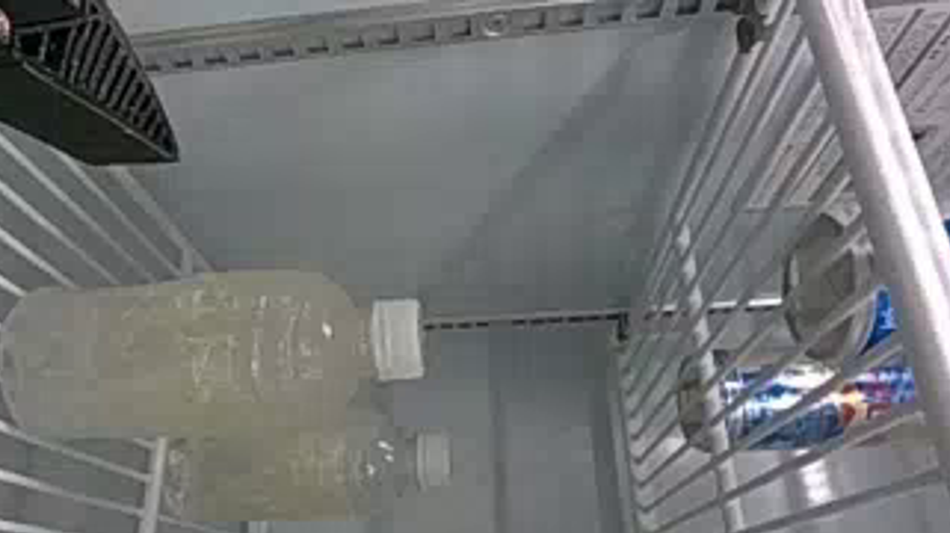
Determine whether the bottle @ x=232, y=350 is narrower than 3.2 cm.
nope

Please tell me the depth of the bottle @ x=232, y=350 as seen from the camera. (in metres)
0.220 m

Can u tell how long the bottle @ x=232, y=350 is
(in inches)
6.0 in

